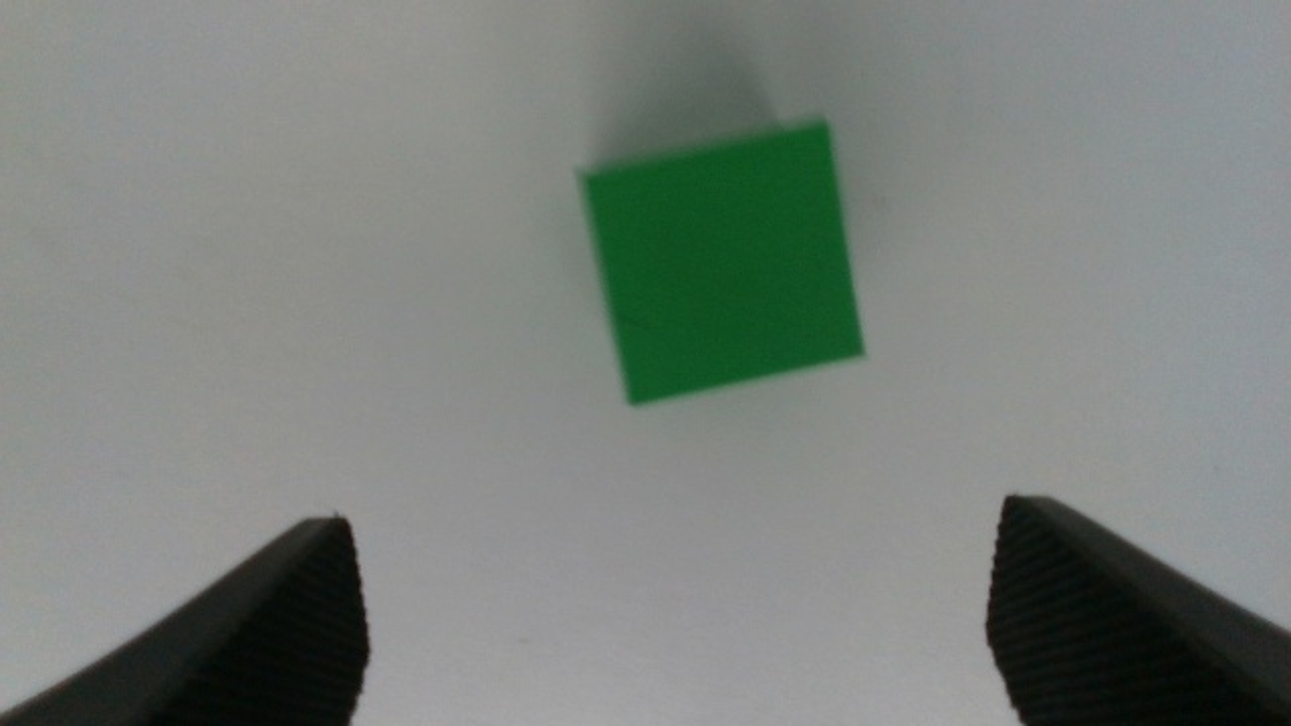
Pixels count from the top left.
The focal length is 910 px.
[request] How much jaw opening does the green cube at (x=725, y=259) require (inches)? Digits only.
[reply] 1.8
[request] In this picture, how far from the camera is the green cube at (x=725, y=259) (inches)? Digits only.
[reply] 6.8
